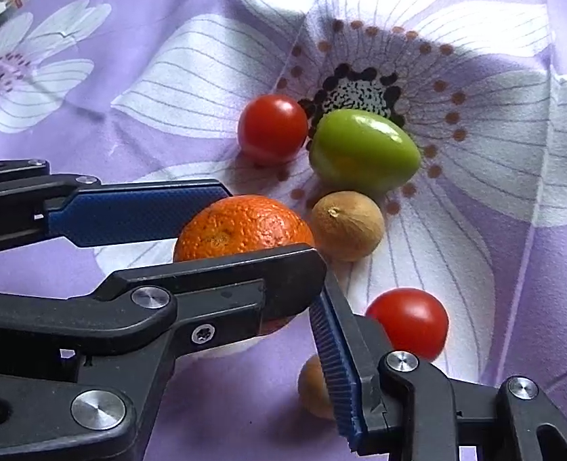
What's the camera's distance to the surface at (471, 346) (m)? It's about 0.136 m away.
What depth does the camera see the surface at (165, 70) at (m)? 0.194 m or so.
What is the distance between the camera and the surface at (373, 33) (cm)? 17.9 cm from the camera.
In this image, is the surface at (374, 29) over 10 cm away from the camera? yep
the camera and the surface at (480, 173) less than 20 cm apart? yep
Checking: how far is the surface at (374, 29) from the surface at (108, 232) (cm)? Roughly 15.0 cm in a straight line.
